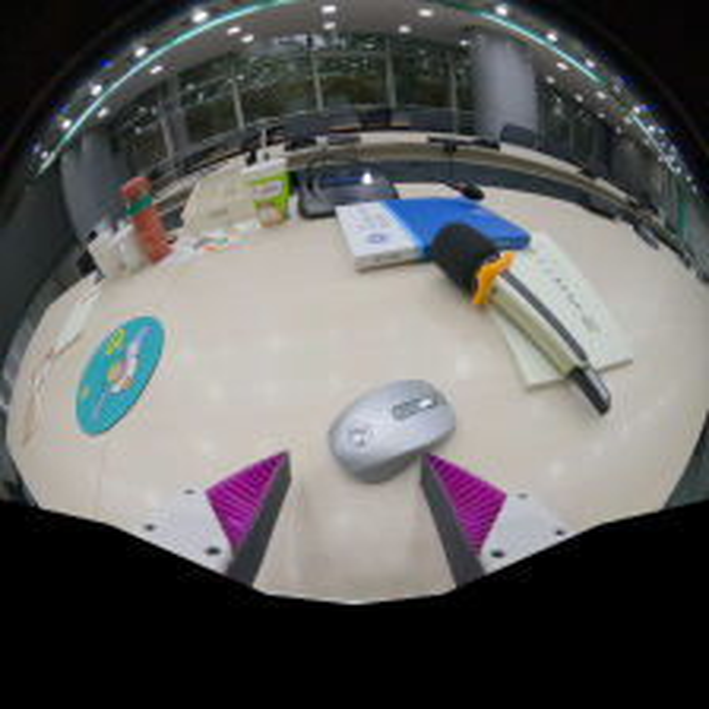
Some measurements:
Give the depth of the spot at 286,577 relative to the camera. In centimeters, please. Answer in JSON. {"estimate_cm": 14.5}
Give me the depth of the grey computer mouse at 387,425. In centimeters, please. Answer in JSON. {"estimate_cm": 18.7}
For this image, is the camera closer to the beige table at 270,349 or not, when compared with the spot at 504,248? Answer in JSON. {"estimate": true}
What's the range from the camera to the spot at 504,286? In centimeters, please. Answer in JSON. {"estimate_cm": 24.8}
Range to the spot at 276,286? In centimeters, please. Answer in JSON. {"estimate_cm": 36.0}
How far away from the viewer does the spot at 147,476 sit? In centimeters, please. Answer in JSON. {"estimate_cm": 19.5}
